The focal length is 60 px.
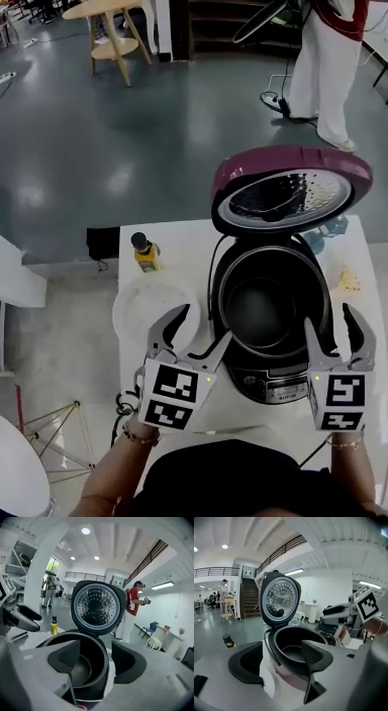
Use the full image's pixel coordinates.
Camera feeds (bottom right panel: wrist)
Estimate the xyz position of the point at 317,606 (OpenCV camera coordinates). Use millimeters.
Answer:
(1057, -301, 2194)

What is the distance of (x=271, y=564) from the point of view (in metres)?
2.239

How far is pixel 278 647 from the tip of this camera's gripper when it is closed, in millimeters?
91

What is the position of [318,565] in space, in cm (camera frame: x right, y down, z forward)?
(130.4, -213.1, 203.3)

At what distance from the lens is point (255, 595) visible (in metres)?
2.864

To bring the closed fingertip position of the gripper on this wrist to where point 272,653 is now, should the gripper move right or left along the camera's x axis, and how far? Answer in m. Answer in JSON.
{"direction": "left", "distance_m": 0.049}

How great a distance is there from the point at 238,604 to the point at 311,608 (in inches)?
107.54

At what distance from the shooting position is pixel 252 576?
13.106 feet

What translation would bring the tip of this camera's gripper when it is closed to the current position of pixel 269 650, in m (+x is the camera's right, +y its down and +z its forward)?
(-0.063, 0.080, 0.063)

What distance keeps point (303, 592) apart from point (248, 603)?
2.726 m

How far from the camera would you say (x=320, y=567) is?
2066mm

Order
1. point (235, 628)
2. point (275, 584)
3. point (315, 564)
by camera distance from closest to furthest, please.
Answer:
point (275, 584) < point (235, 628) < point (315, 564)

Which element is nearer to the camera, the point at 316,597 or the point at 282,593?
the point at 282,593

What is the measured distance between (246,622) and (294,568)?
3.273 metres

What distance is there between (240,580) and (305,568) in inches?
117.07

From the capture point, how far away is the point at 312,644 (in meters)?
0.069

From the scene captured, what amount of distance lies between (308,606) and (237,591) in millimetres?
2781

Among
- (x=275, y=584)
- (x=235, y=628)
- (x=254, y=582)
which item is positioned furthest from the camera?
(x=254, y=582)

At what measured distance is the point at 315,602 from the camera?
89.77 inches

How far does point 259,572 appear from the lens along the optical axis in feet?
11.358

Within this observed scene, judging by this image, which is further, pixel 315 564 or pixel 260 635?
pixel 315 564

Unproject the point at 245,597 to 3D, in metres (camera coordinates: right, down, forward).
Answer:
(-2.291, -0.876, 2.288)

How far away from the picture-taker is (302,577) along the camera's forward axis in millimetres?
2650

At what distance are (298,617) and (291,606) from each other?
5.977ft

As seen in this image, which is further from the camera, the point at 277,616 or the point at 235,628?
the point at 235,628

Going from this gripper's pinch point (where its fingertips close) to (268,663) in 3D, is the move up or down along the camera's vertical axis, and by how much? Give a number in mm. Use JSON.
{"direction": "down", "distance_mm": 229}

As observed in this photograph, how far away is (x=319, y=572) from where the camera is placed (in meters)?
2.136
